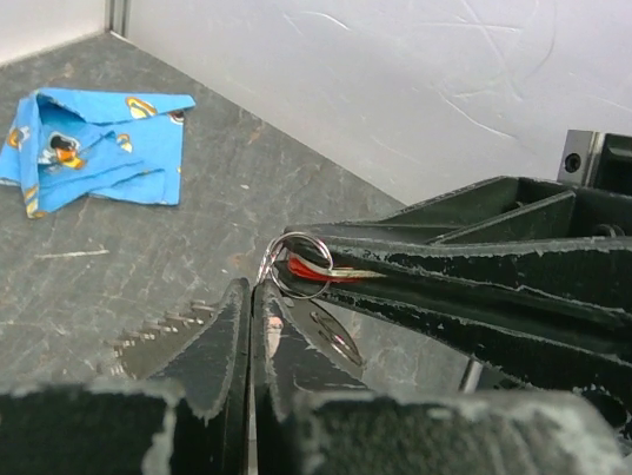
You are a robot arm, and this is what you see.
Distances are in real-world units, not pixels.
The Euclidean distance from the spot at pixel (78, 252) to the spot at pixel (26, 53) measures 15.1 inches.
Of the spot at pixel (21, 18) and the spot at pixel (78, 252), the more distant from the viewpoint is the spot at pixel (21, 18).
As the crow flies, the spot at pixel (213, 222) to the spot at pixel (124, 85) is 11.2 inches.
Judging by eye, the spot at pixel (213, 222) is 22.9 inches from the camera.
In this image, the spot at pixel (124, 85) is behind the spot at pixel (38, 111) by roughly 7.2 inches.
From the lens, the spot at pixel (26, 53) is about 26.9 inches away.
